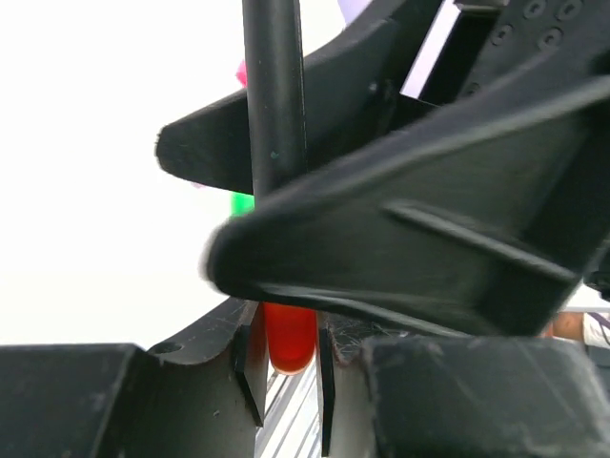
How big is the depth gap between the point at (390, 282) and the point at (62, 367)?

0.046 m.

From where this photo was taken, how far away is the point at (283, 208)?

Its depth is about 0.064 m.

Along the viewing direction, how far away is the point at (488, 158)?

Roughly 0.073 m.

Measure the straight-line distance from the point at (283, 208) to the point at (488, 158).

Looks like 0.042 m.

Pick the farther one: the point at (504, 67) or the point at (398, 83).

The point at (398, 83), it's more distant.

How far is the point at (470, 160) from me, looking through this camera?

It's roughly 0.071 m from the lens.

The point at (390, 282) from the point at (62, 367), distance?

My estimate is 0.060 m.

